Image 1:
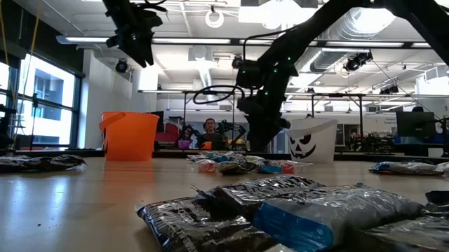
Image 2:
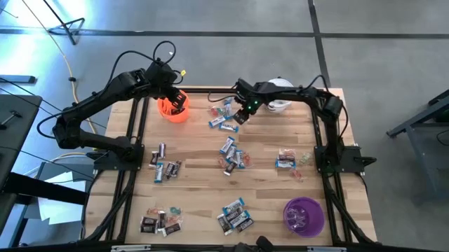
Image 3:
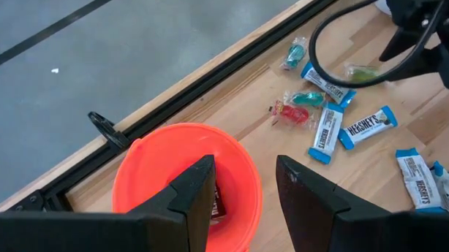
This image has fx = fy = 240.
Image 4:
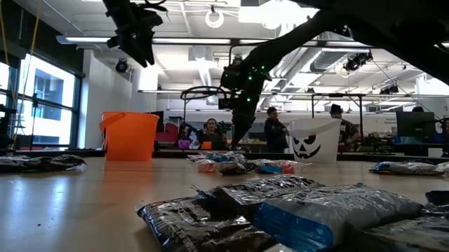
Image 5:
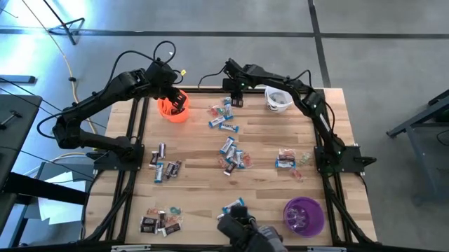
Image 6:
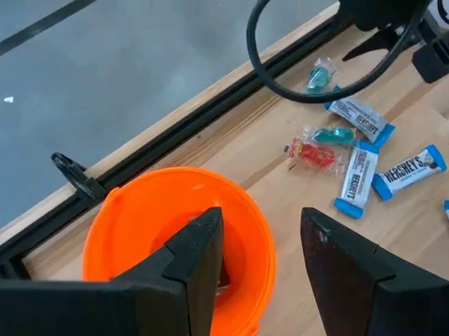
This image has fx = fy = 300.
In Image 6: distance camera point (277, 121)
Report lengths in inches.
15.2 inches

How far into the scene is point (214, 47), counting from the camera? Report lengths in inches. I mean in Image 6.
57.5 inches

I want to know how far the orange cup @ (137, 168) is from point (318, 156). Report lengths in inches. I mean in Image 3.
9.7 inches

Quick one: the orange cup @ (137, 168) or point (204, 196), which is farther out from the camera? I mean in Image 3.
the orange cup @ (137, 168)

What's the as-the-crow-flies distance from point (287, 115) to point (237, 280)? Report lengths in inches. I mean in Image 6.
8.7 inches

